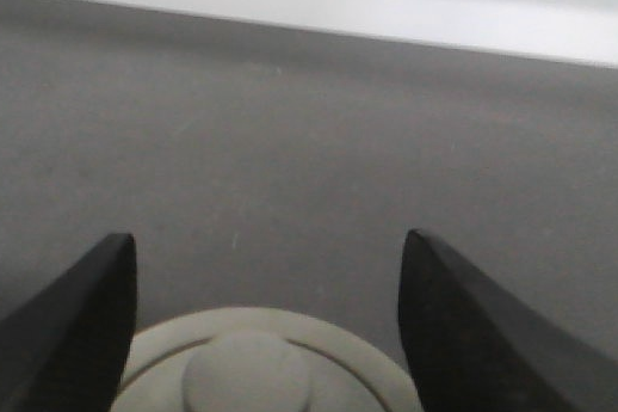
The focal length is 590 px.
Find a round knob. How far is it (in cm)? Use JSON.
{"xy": [247, 383], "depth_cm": 10.6}
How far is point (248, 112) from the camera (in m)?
0.453
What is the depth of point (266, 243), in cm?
30.3
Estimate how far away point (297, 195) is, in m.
0.347
